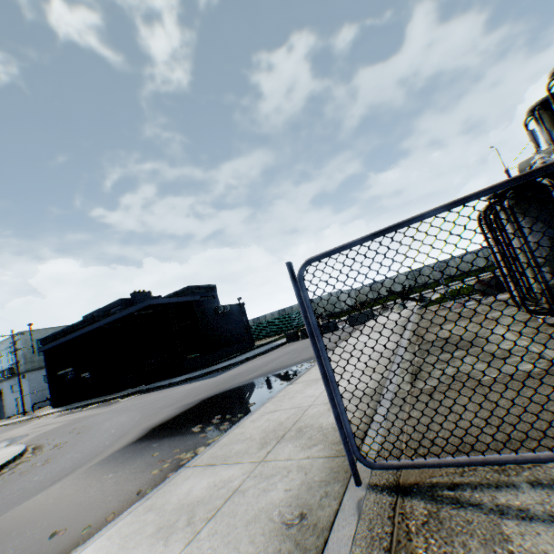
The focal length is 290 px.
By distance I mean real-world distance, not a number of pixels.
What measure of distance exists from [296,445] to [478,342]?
15.5 feet

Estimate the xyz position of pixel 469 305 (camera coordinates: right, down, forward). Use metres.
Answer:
(8.01, 1.22, 12.18)

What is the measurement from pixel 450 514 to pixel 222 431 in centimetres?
502

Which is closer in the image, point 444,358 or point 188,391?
point 444,358

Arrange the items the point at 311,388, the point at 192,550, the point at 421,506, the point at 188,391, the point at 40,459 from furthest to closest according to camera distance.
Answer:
the point at 188,391, the point at 40,459, the point at 311,388, the point at 192,550, the point at 421,506

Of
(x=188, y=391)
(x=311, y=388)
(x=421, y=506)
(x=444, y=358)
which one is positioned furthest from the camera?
(x=188, y=391)

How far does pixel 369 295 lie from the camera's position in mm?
51108

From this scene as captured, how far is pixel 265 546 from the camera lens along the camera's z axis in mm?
2332

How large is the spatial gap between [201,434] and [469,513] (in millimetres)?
5624

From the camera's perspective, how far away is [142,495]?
4.36m

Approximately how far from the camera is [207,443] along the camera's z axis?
575cm

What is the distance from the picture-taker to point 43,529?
4.23 meters

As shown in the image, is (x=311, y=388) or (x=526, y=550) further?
(x=311, y=388)

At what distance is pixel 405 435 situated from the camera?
11.1ft

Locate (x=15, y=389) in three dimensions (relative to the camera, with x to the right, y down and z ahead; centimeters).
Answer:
(-3397, 1468, 3775)

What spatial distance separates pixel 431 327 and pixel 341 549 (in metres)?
9.03

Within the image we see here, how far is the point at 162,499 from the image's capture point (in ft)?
11.9

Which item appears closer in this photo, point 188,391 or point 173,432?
point 173,432

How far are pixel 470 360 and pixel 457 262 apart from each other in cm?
4689

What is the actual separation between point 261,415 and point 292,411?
761 millimetres

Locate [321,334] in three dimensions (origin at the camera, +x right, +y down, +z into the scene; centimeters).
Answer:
(45, 58, 291)

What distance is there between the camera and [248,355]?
21.2m

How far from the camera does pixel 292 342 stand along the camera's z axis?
2281 cm
